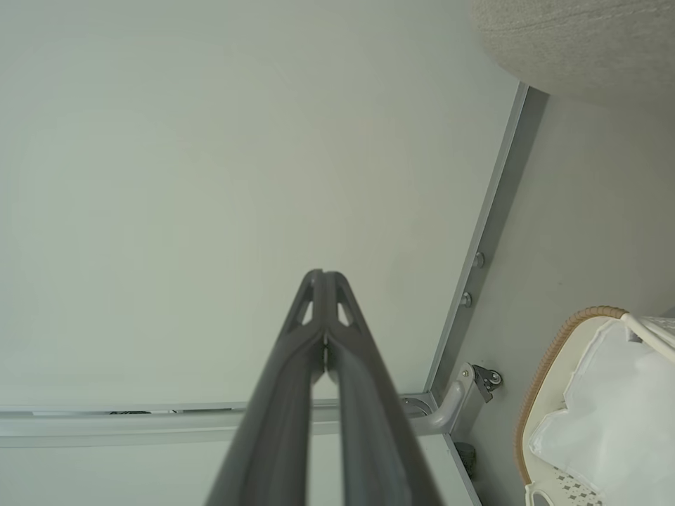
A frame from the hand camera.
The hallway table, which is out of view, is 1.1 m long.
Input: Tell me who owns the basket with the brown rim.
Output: The photo can't show who owns the basket, so I can't tell.
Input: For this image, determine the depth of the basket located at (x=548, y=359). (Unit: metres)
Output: approx. 0.448 m
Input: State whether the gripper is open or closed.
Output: The gripper looks closed, with its fingertips together.
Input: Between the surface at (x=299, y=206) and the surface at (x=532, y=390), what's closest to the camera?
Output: the surface at (x=532, y=390)
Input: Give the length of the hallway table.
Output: 1.1 m
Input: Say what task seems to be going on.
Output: The gripper is held near a large whiteboard-like panel with a lined basket beside it, but no specific task is clear.
